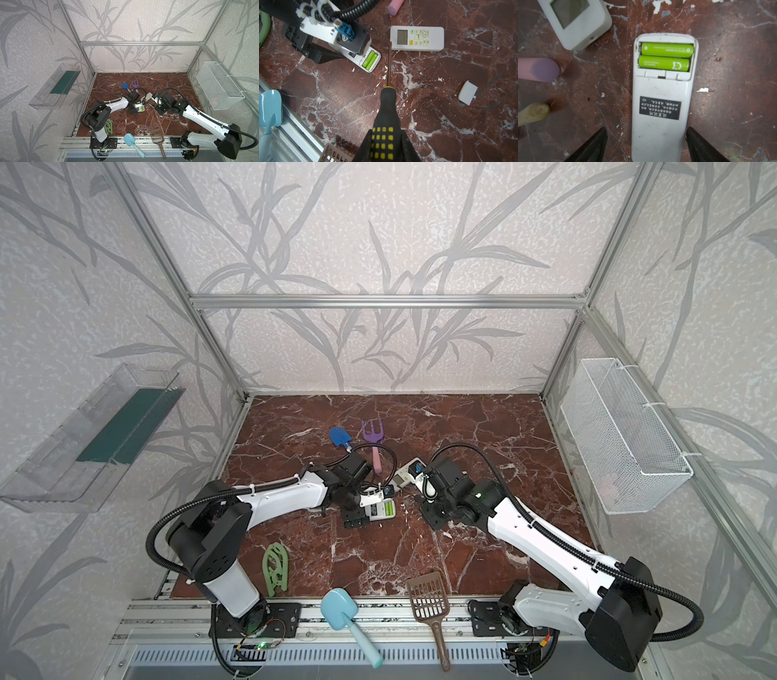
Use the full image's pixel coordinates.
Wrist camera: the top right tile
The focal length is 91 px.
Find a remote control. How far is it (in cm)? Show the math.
Position in the image: (662, 90)
Endpoints: (632, 97), (690, 98)
Span in pixels = √((690 - 632)² + (98 - 97)²) = 58 px
True span ≈ 5.2 cm
Distance = focal length · true span / span in pixels = 91 · 5.2 / 58 = 8.2 cm
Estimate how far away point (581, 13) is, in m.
0.080
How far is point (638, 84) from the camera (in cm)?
8.4
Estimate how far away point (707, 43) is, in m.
0.083
